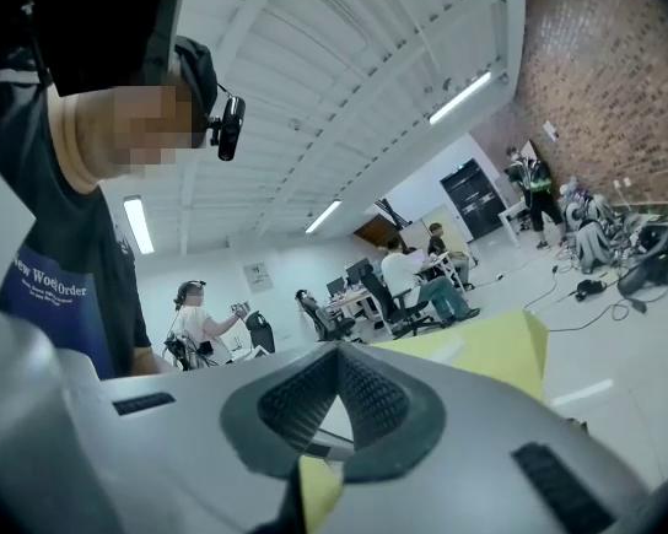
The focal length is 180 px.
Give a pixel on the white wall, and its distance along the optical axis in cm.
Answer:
(222,279), 327.5 cm

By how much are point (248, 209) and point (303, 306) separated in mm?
2010

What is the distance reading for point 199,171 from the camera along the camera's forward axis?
1.814m

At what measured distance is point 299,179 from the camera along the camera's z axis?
8.735ft

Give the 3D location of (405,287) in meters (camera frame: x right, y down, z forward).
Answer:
(0.804, 0.240, 1.997)

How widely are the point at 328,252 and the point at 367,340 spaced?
2.832m

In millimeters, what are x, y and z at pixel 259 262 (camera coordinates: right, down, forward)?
(-1595, -95, 3816)

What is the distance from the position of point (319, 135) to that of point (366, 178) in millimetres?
1891

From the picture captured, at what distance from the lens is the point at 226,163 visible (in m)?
1.938

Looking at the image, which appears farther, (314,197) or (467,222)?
(467,222)

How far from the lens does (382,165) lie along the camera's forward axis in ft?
11.420

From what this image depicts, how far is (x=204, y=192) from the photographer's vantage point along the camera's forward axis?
2.174m

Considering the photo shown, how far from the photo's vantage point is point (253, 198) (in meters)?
2.883

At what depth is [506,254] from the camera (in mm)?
2855

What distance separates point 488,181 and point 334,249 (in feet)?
21.849

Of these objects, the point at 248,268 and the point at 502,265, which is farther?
the point at 248,268

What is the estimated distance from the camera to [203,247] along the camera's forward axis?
326.6 centimetres

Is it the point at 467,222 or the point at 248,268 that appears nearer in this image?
the point at 248,268
